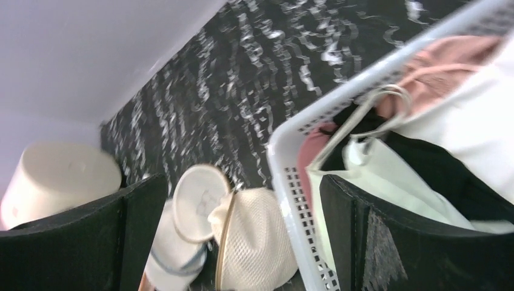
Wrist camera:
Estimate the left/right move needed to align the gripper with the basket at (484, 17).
Right: 21.3 cm
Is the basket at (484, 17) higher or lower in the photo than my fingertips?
Higher
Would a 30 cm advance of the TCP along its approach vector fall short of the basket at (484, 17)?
No
